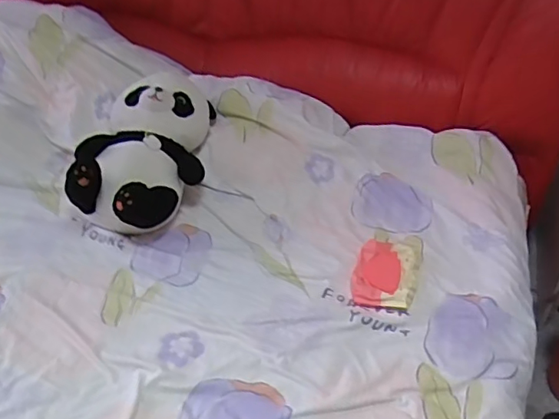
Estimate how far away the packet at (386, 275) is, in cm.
106.7
